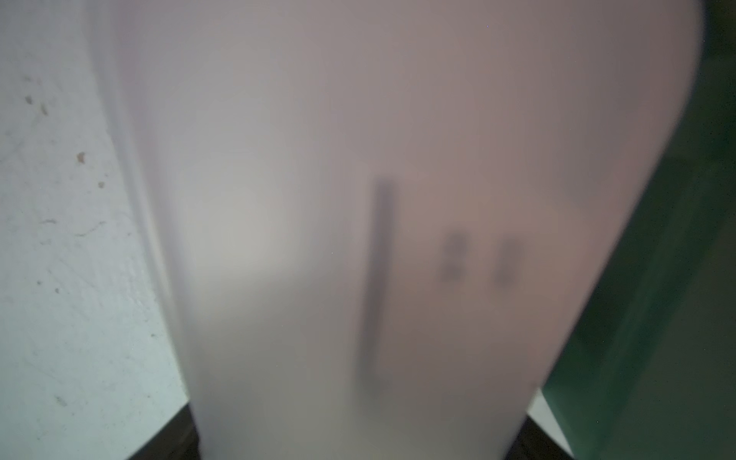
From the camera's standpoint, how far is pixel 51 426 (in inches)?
5.41

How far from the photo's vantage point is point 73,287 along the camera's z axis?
0.104 metres

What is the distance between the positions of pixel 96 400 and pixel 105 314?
0.054m

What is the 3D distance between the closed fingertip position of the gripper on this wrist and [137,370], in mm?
103

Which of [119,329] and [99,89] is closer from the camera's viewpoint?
[99,89]

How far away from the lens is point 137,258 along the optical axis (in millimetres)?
97

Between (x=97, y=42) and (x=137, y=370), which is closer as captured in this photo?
(x=97, y=42)

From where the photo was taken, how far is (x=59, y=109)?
82mm

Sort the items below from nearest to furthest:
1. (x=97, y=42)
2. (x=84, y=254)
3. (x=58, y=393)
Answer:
(x=97, y=42) < (x=84, y=254) < (x=58, y=393)

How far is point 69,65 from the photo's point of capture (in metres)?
0.078

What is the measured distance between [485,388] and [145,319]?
5.30 inches

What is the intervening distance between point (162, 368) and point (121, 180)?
0.259 ft

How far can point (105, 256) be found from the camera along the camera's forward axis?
0.098 meters

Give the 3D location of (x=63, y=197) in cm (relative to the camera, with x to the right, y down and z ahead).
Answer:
(-10.4, -1.1, 9.2)

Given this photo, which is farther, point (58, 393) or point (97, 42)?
point (58, 393)

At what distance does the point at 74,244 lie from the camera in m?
0.098

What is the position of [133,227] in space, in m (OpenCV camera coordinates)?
(-0.080, -0.001, 0.093)

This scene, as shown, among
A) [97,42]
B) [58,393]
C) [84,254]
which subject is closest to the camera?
[97,42]

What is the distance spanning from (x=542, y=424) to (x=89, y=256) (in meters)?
0.189

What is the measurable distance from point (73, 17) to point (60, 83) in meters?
0.019

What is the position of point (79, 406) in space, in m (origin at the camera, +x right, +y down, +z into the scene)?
(-0.139, 0.083, 0.130)

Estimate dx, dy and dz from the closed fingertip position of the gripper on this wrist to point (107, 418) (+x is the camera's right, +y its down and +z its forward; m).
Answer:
(-0.127, 0.039, 0.035)

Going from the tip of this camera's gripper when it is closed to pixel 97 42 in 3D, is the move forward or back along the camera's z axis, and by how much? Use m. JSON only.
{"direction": "back", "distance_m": 0.019}

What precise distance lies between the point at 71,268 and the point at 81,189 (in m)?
0.033

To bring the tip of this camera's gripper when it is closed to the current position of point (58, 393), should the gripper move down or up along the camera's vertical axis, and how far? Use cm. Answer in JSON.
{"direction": "down", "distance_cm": 2.6}

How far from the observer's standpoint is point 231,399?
0.243ft

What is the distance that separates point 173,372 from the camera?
0.115m
